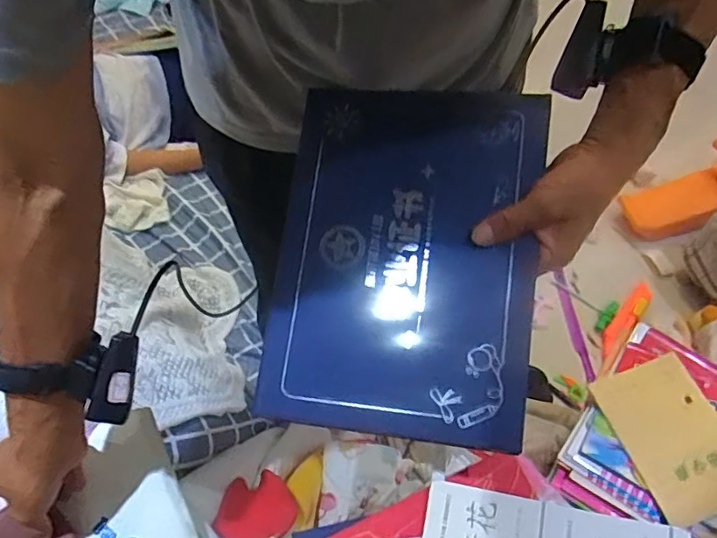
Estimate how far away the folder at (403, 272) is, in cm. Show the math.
Edges: (400, 92), (400, 438)
Actual size ≈ 30.6 cm
Size in pixels = 438 - 92 = 346 px
Focal length ≈ 560 px
Distance from the camera = focal length × actual size / size in pixels = 560 × 30.6 / 346 = 49.5 cm
